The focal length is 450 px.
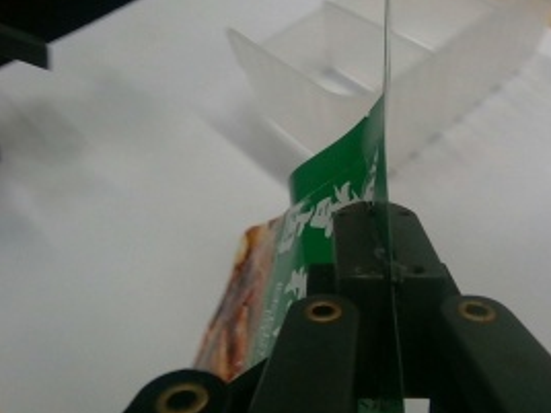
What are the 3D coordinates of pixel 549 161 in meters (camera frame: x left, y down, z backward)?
(-0.193, -0.032, -0.293)

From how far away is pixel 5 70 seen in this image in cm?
49.0

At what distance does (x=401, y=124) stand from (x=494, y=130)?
0.09 m

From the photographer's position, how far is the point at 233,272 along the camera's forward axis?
0.976ft

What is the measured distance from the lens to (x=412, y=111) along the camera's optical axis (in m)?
0.27

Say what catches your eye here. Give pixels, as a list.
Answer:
- bag (329, 214)
- container (401, 60)

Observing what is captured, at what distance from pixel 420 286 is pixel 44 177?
37.6cm

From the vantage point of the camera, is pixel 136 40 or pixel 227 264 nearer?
pixel 227 264

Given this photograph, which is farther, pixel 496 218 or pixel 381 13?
pixel 381 13

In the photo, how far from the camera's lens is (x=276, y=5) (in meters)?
0.47

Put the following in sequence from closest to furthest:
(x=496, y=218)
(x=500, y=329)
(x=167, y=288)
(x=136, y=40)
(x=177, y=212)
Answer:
1. (x=500, y=329)
2. (x=496, y=218)
3. (x=167, y=288)
4. (x=177, y=212)
5. (x=136, y=40)

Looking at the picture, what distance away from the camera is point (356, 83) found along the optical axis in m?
0.38

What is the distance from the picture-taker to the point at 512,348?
5.8 cm

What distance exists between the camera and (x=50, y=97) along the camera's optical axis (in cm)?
45.0

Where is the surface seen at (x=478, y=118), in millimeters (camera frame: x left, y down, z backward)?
(-156, -68, -328)

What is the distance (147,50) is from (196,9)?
0.250ft

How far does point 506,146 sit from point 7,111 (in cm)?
44.0

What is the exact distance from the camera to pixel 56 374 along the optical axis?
283 mm
